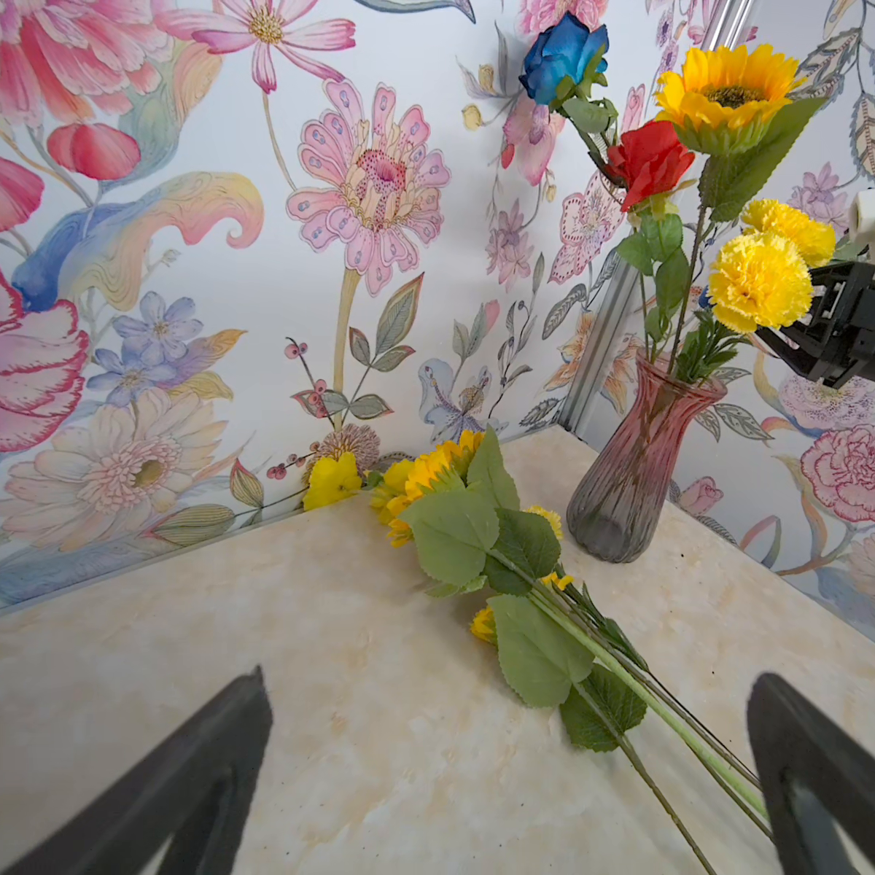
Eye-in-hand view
The hand-frame displacement from the fingertips to the sunflower at pixel (728, 88) is 14.4 cm to the right, 12.8 cm up and 32.0 cm forward.
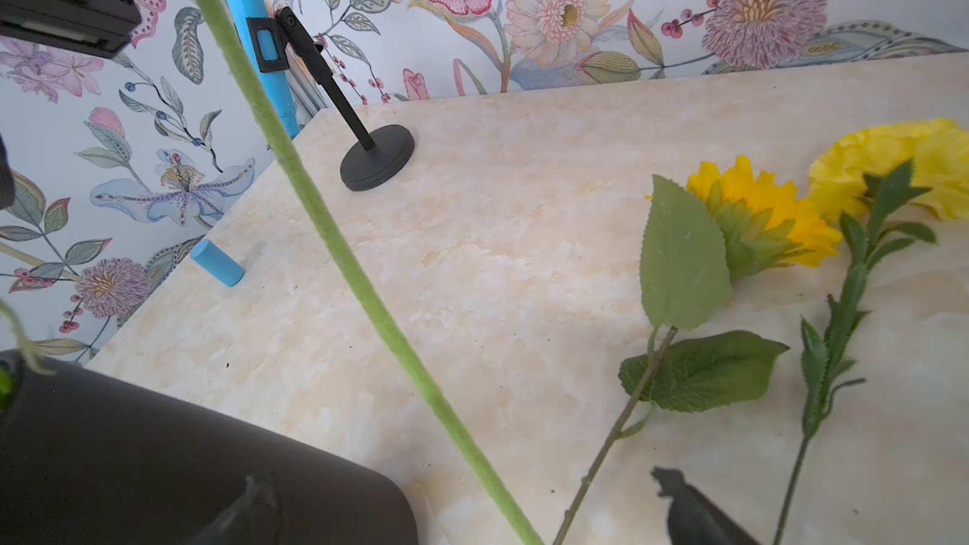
The hand-frame displacement from the fingertips to the ruffled pompom flower at pixel (929, 166) is 25.0 cm to the right, 4.5 cm up and 16.3 cm forward.
